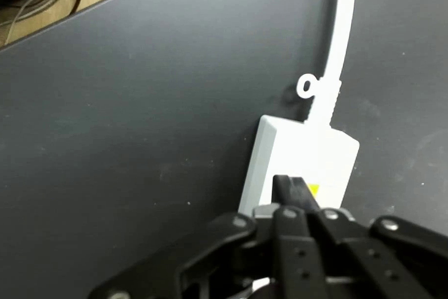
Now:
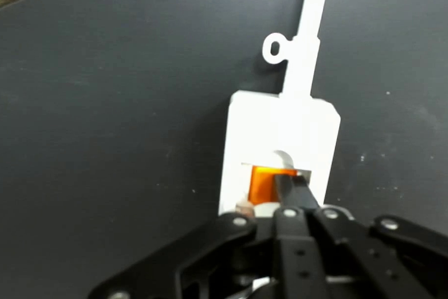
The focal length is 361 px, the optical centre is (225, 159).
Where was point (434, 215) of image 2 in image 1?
[387, 184]
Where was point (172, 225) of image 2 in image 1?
[173, 238]
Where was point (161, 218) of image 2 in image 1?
[161, 234]
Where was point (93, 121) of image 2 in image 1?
[86, 155]
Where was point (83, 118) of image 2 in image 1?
[76, 154]
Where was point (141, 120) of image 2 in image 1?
[133, 147]
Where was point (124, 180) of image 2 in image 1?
[123, 205]
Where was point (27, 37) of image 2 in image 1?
[10, 86]
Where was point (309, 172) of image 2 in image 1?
moved
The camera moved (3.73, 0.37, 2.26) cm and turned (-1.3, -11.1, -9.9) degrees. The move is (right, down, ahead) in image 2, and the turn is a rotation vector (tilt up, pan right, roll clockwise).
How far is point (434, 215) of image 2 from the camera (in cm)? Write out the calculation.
Same point in image 1: (387, 184)
Lens distortion: small
With the camera's turn undone = (387, 184) rotated by (1.3, 11.1, 9.9) degrees = (472, 215)
Shift in x = 472 - 434 = 38 px
Pixels from centre = 472 - 225 = 247 px
Depth = (focal length · move right - pixels from centre · move ahead) / shift = (361 · 3.73 - 247 · 2.26) / 38 = (1346.53 - 558.22) / 38 = 788.31 / 38 = 20.7 cm
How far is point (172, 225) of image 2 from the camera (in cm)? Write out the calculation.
Same point in image 1: (173, 238)
Lens distortion: small
With the camera's turn undone = (173, 238) rotated by (1.3, 11.1, 9.9) degrees = (231, 225)
Shift in x = 231 - 172 = 59 px
Pixels from centre = 231 - 225 = 6 px
Depth = (focal length · move right - pixels from centre · move ahead) / shift = (361 · 3.73 - 6 · 2.26) / 59 = (1346.53 - 13.56) / 59 = 1332.97 / 59 = 22.6 cm
